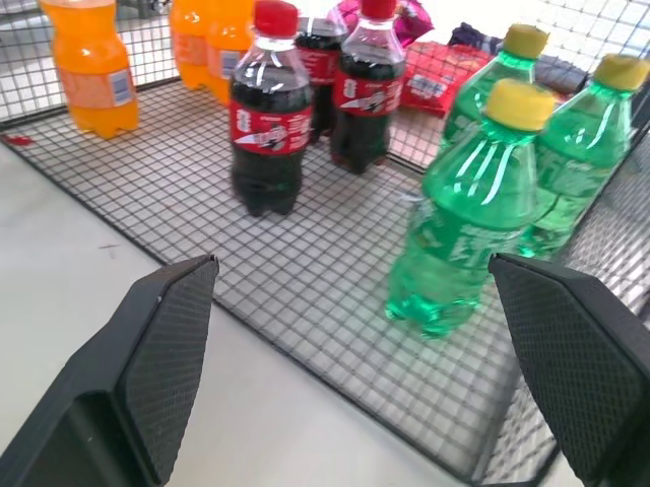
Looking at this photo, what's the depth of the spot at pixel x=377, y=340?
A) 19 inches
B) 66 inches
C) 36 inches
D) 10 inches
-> D) 10 inches
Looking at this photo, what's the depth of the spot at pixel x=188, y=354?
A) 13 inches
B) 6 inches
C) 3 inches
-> C) 3 inches
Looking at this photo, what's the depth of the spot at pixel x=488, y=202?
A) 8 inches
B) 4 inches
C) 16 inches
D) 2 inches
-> A) 8 inches
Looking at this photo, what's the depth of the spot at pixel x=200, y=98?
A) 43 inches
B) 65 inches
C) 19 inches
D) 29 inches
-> C) 19 inches
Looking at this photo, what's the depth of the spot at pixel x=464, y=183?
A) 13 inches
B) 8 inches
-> B) 8 inches
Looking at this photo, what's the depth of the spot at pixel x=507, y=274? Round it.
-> 4 inches
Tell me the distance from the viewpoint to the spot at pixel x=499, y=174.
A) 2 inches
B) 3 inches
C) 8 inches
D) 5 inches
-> C) 8 inches
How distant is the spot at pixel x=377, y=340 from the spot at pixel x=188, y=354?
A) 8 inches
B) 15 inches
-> A) 8 inches
